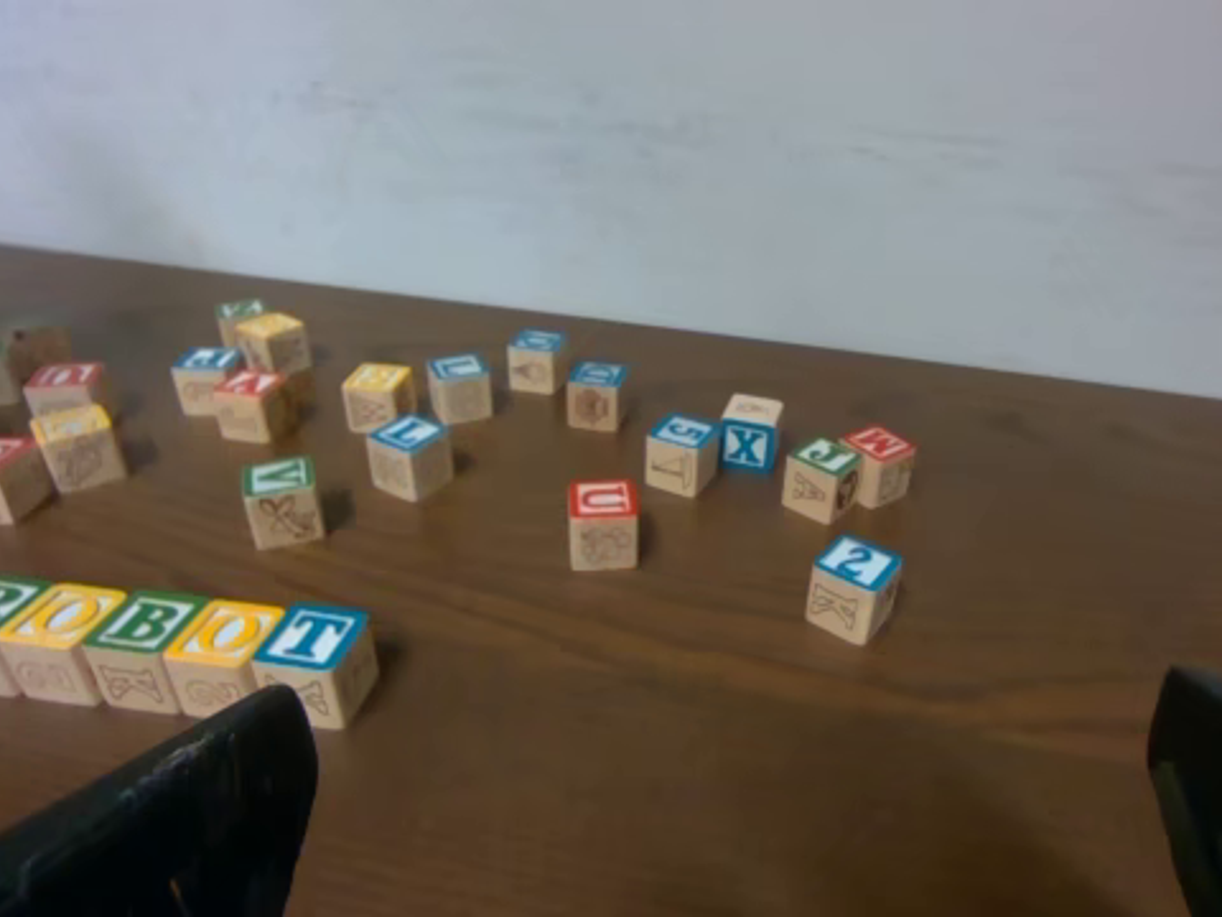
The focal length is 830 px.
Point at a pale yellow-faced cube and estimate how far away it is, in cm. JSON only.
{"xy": [47, 632], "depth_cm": 28.8}
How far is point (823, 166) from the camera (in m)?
0.56
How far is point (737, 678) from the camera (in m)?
0.33
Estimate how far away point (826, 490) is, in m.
0.41
